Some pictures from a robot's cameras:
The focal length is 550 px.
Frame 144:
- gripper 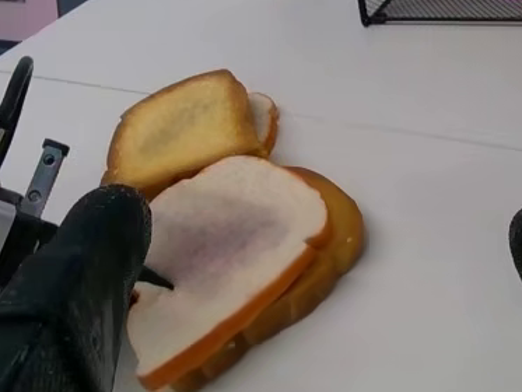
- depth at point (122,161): 38.6 cm
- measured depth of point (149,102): 43.8 cm
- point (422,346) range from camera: 25.3 cm
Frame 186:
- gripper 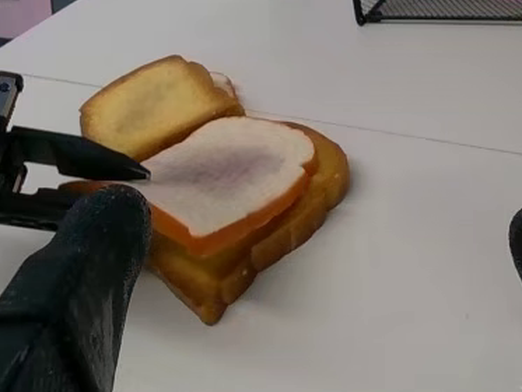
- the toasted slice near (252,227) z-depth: 29.0 cm
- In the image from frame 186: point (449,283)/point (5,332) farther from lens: point (449,283)
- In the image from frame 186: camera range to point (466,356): 23.7 cm
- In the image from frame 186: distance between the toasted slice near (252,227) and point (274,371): 7.4 cm
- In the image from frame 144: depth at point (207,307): 27.5 cm
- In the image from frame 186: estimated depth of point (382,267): 28.8 cm
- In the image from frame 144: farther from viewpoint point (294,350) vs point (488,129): point (488,129)
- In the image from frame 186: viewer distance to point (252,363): 26.4 cm
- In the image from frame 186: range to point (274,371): 25.7 cm
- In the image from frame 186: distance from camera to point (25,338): 6.2 cm
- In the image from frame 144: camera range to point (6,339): 6.3 cm
